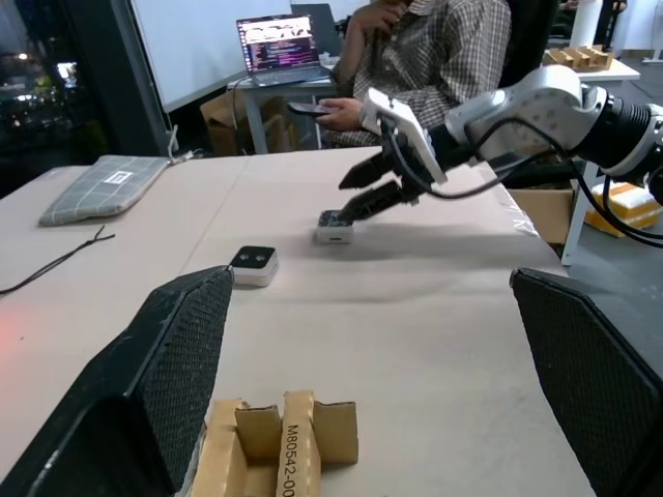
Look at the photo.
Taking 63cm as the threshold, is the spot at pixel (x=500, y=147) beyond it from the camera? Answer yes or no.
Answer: no
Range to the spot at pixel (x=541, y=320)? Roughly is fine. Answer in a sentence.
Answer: It's 9cm away.
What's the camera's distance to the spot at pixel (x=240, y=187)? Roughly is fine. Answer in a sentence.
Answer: The camera is 61cm from the spot at pixel (x=240, y=187).
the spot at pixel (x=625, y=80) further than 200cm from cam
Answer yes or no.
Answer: no
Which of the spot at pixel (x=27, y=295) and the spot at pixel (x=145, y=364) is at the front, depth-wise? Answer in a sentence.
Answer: The closer one is the spot at pixel (x=145, y=364).
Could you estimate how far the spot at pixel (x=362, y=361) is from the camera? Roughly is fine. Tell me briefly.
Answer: Depth: 31cm.
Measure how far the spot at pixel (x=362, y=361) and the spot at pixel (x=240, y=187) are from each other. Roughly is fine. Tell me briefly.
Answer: Somewhere around 38cm.
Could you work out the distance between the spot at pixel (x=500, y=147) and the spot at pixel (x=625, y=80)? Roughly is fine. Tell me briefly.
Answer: 96cm
